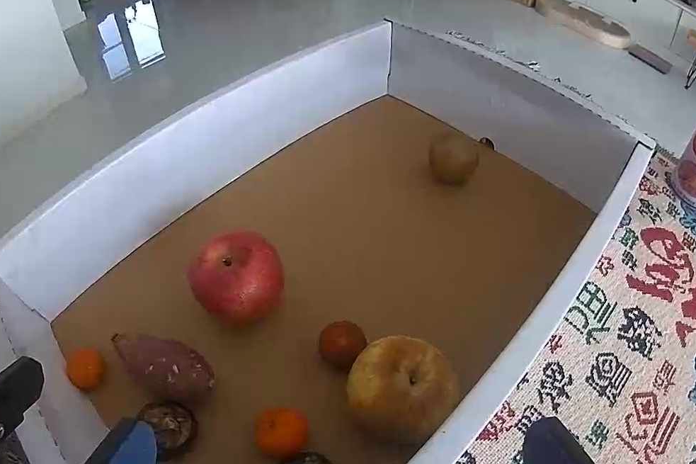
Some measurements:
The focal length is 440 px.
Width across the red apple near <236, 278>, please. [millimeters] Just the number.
62
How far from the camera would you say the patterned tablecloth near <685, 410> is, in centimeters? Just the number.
26.5
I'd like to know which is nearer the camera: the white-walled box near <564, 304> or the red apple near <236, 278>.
white-walled box
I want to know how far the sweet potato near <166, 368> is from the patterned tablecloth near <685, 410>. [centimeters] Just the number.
39.3
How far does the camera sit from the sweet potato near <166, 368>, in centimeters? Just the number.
24.5
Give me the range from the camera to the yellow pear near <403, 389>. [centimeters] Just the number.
22.2
